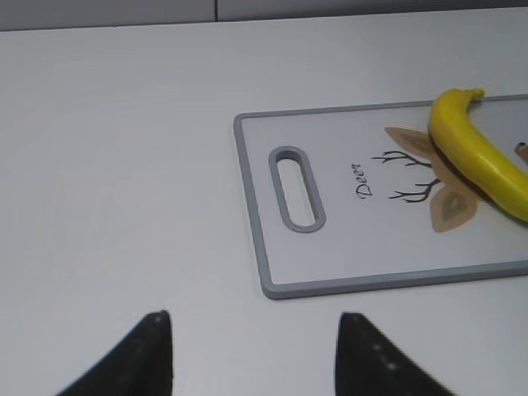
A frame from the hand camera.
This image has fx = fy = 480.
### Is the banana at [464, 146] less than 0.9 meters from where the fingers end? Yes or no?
Yes

